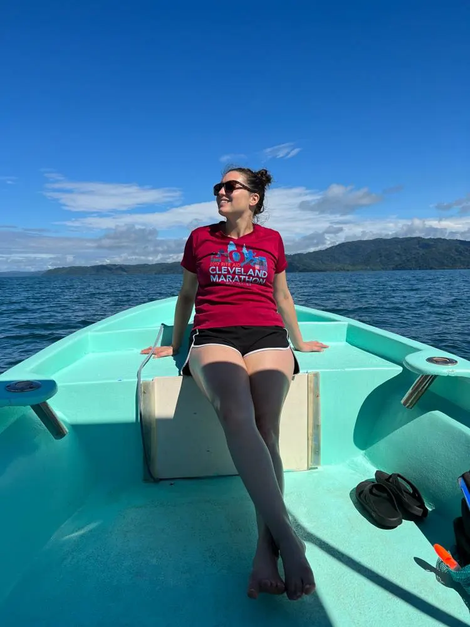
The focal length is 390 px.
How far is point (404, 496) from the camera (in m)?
1.757
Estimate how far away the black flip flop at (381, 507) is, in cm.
175.9
